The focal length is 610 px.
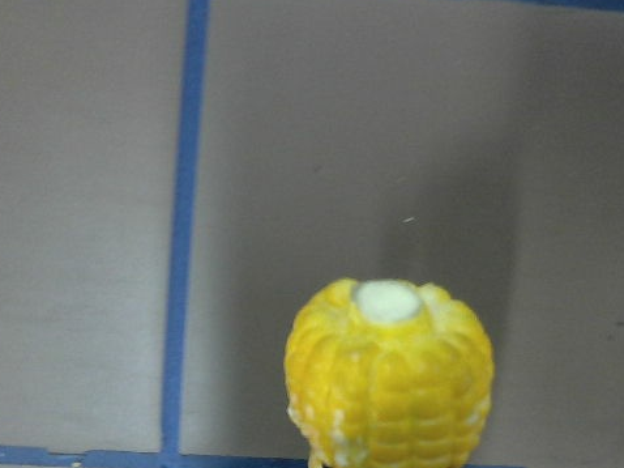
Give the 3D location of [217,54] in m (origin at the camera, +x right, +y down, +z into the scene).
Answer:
(-0.044, -0.083, 0.288)

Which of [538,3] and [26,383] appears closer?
[538,3]

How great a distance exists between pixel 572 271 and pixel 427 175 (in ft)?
0.290

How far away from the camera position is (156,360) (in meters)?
0.306

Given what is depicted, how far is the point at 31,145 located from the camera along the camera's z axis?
0.964 ft

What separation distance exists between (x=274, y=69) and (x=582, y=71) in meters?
0.147

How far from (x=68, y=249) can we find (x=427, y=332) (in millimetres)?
224

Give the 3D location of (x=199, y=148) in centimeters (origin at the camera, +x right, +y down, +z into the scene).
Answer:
(-5.4, -4.1, 29.3)

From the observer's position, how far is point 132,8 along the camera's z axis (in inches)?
11.25

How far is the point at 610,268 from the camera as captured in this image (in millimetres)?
299

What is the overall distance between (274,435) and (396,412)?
207mm

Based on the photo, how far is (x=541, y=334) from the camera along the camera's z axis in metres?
0.303

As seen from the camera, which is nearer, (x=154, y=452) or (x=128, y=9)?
(x=128, y=9)

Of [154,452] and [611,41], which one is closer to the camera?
[611,41]

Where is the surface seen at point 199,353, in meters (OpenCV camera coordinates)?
(-0.057, 0.060, 0.305)

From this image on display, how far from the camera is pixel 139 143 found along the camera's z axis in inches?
11.54

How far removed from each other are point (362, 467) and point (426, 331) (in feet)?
0.102

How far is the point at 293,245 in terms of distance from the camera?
0.299 metres

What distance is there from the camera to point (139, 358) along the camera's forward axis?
1.003 ft

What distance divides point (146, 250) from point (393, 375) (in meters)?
0.205

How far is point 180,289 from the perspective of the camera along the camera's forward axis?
0.302 meters
